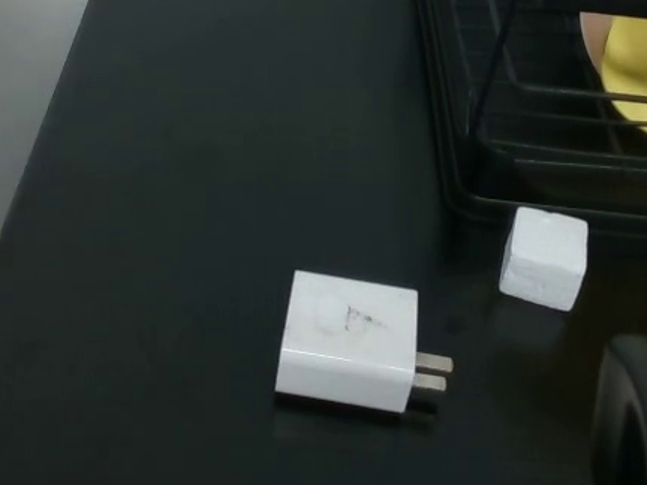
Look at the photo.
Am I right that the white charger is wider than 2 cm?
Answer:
yes
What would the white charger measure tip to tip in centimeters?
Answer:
7.0 cm, roughly.
